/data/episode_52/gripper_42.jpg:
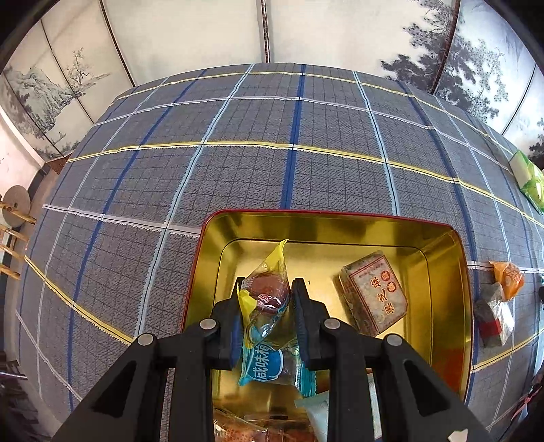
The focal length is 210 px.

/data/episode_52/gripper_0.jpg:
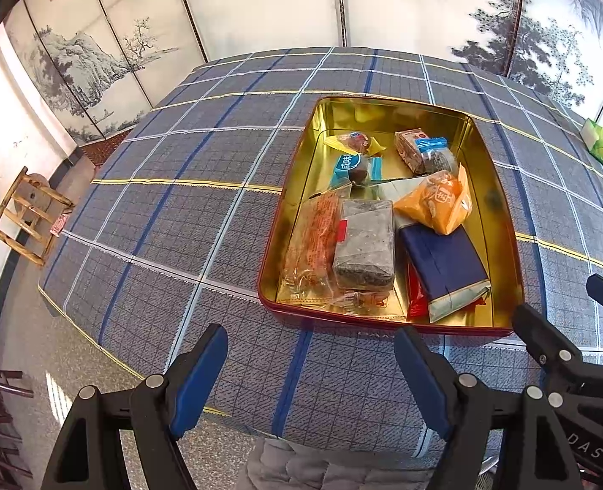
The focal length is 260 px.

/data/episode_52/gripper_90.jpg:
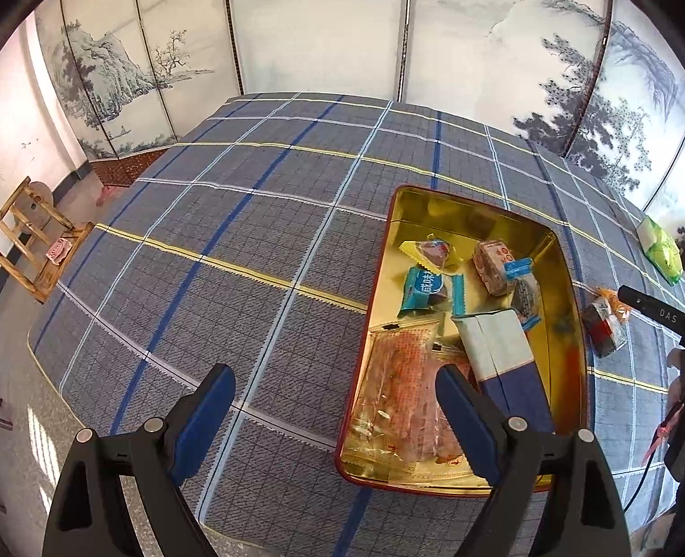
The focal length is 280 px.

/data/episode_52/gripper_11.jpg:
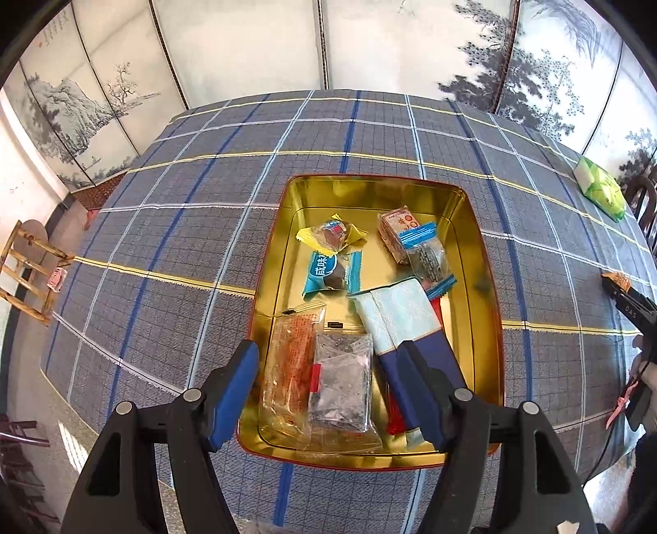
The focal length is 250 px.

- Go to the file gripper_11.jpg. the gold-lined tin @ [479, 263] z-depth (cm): 18.5
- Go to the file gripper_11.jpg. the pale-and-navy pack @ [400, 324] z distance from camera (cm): 17.4
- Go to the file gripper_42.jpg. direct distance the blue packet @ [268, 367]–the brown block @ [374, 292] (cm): 7.8
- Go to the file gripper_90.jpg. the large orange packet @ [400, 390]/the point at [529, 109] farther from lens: point at [529, 109]
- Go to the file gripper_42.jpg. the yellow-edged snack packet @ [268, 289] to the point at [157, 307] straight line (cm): 10.4
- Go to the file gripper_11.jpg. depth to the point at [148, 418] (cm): 5.9
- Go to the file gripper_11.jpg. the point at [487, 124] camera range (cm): 37.3
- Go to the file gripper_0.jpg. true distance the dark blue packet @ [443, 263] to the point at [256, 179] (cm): 19.9
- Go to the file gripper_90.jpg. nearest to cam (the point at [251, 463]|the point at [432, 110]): point at [251, 463]
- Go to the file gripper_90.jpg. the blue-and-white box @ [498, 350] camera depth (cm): 16.9
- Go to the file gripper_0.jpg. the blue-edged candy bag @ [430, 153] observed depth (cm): 20.8
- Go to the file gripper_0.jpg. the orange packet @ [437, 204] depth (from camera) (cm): 14.9
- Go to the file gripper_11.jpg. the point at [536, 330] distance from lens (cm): 18.7
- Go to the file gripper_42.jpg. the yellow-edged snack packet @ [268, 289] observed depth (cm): 10.1
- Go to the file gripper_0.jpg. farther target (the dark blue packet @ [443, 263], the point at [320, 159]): point at [320, 159]
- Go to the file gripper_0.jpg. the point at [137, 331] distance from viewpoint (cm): 19.9
